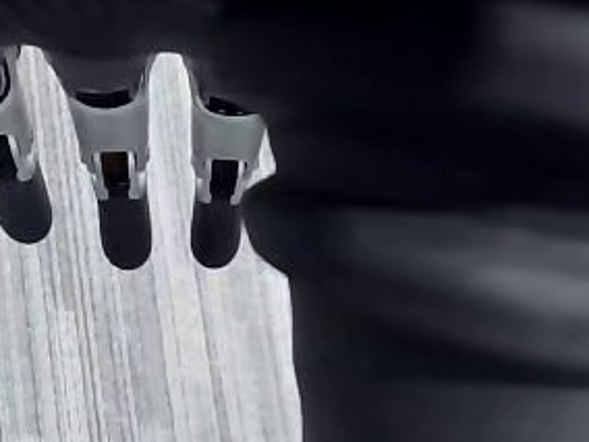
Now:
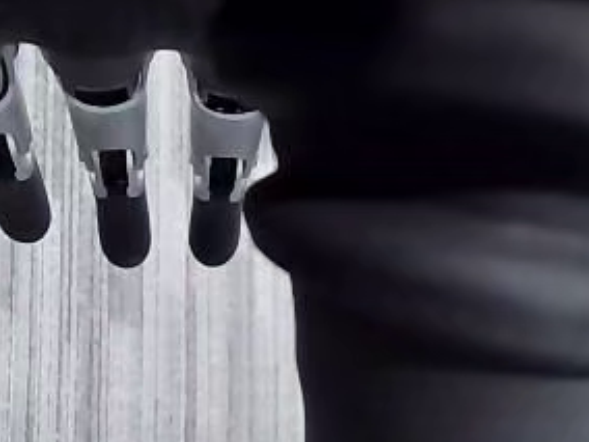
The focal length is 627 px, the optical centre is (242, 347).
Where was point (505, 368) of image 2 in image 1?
on the gripper
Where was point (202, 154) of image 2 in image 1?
on the gripper
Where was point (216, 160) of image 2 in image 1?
on the gripper
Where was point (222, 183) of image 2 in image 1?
on the gripper
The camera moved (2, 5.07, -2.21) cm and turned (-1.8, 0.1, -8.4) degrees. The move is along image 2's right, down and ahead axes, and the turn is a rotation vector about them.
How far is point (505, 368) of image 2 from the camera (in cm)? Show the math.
Match in image 1: it moves with the camera, so can't triangulate
Estimated depth ≈ 6.0 cm
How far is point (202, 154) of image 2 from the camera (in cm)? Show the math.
Match in image 1: it moves with the camera, so can't triangulate
Estimated depth ≈ 14.2 cm
